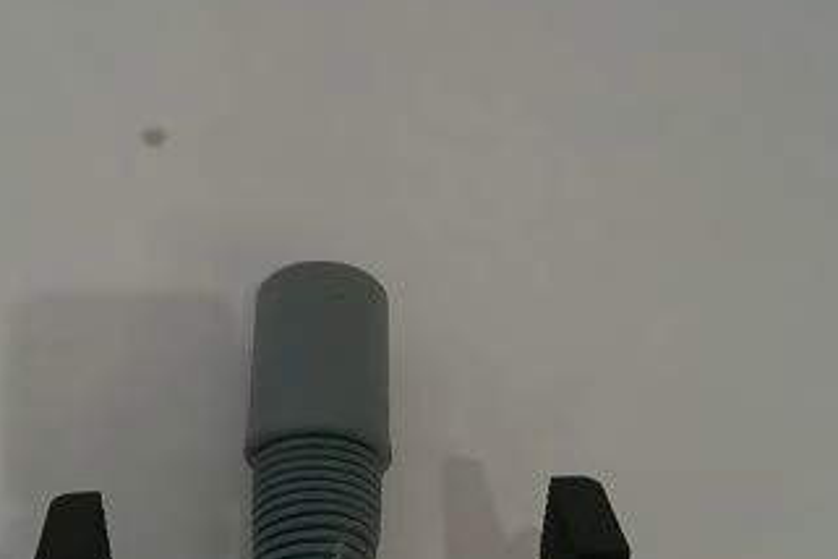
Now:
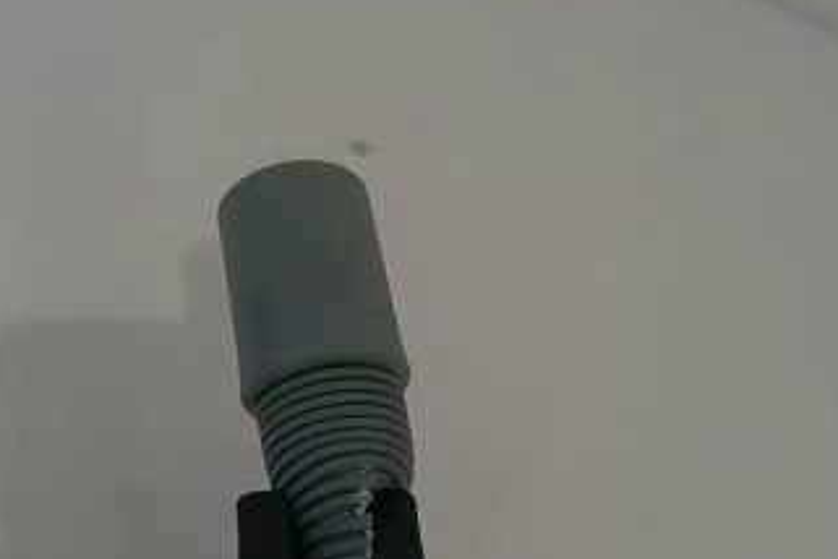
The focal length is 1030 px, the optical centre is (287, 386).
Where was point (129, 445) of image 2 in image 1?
out of view
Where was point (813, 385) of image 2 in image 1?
[686, 257]
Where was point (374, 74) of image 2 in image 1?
[142, 53]
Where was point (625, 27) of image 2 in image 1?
out of view
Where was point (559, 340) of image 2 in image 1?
[406, 290]
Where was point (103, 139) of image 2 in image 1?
out of view
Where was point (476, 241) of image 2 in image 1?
[293, 206]
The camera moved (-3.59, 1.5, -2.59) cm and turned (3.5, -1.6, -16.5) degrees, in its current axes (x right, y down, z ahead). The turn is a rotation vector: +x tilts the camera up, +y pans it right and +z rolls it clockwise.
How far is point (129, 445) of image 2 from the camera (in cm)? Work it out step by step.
Match in image 1: out of view, so can't triangulate
Estimated depth ≈ 25.1 cm
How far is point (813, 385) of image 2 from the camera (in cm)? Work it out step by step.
Match in image 1: (686, 257)
Lens distortion: small
Without the rotation = (686, 257) rotated by (-3.5, 1.6, 16.5) degrees = (730, 442)
Disparity in x = 730 − 813 = -83 px
Pixels from centre = 730 − 287 = 443 px
Depth = (focal length × move right − pixels from centre × move ahead) ÷ disparity = (1030 × (-3.59) − 443 × (-2.59)) ÷ (-83) = (-3697.7 − (-1147.37)) ÷ (-83) = -2550.33 ÷ (-83) = 30.7 cm
